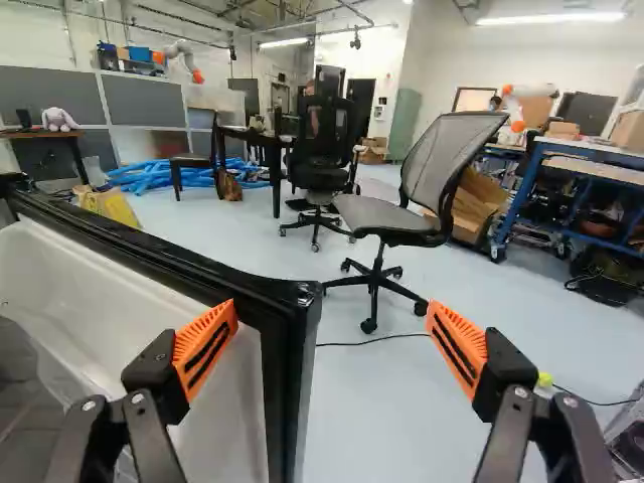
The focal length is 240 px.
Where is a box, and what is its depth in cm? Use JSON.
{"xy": [479, 198], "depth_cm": 224.9}
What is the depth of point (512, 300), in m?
1.629
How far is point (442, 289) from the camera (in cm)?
166.3
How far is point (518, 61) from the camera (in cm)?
482.6
